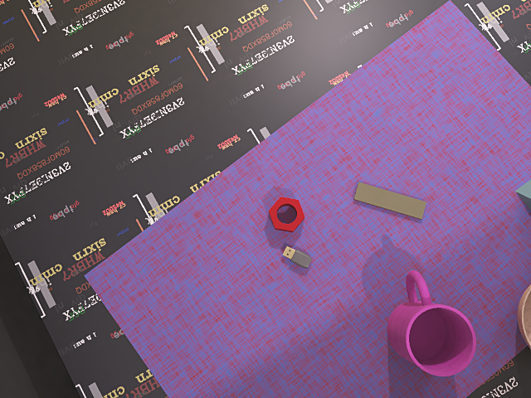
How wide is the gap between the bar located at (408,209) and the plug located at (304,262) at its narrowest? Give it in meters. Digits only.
0.09

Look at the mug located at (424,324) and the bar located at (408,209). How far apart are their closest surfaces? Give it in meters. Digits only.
0.07

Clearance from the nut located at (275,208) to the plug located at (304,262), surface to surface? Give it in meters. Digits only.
0.02

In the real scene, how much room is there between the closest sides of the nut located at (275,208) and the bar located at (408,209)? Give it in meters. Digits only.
0.07

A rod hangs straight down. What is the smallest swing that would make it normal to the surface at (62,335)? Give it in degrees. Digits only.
0

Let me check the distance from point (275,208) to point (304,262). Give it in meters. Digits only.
0.07

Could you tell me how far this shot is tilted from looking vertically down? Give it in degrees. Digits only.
9

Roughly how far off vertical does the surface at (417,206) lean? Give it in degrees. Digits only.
90

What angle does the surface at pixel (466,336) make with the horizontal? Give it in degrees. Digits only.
90

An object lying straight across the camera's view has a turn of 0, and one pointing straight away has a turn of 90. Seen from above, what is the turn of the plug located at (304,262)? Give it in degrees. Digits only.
28

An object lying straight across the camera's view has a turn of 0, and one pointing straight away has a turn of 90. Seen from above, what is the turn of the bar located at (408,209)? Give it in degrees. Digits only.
17

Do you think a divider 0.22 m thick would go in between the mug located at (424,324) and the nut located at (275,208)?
no

